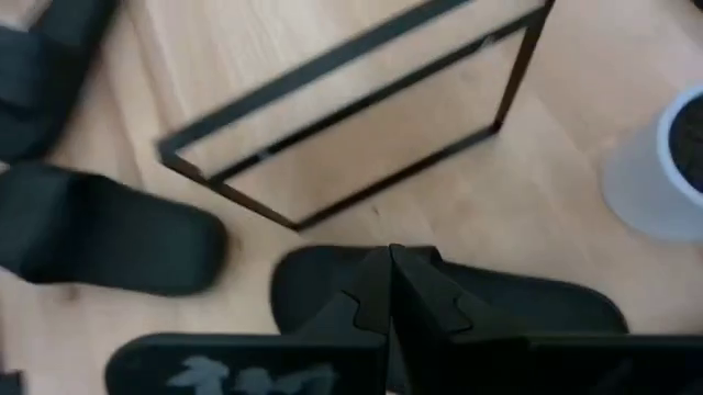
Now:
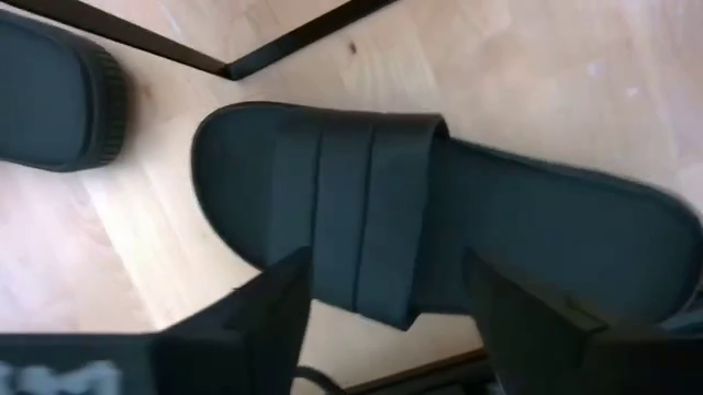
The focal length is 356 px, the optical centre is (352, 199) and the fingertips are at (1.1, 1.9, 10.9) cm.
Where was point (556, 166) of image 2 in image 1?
[516, 279]
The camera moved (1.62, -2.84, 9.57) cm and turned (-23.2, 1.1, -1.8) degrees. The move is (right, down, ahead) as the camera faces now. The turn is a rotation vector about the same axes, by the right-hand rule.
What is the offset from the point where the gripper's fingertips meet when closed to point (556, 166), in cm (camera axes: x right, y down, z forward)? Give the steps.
Match in image 1: (516, 279)
Lens distortion: small
Without the rotation = (516, 279) rotated by (23.2, -1.1, 1.8) degrees = (506, 138)
Parallax in x = 506 - 556 = -50 px
Pixels from centre = 506 - 352 = 154 px
Depth = (focal length · move right - pixels from centre · move ahead) / parallax = (356 · 1.62 - 154 · 9.57) / (-50) = (576.72 - 1473.78) / (-50) = -897.06 / (-50) = 17.9 cm
Right of the camera = (x - centre x) · depth / focal length = (556 - 352) · 17.9 / 356 = 10.3 cm
Down from the camera = (y - centre y) · depth / focal length = (166 - 199) · 17.9 / 356 = -1.7 cm
From the fingertips = (right, down, depth) - fingertips = (10.3, -1.7, 17.9) - (1.1, 1.9, 10.9) = (9.2, -3.6, 7.0) cm
Would the fingertips close on that exact spot? no
